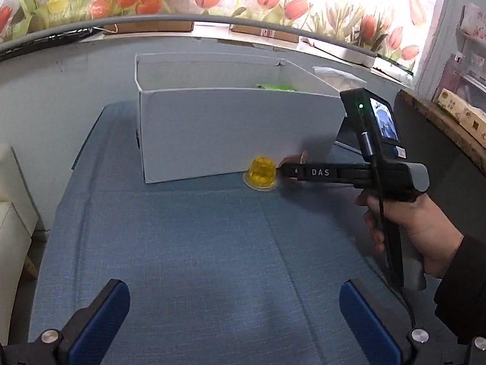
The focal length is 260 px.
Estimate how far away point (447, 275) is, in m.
0.171
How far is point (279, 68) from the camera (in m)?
0.459
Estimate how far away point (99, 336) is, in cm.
7.6
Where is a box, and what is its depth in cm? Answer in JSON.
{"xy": [237, 131], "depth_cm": 29.7}
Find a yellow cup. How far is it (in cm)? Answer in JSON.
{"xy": [261, 173], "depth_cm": 32.6}
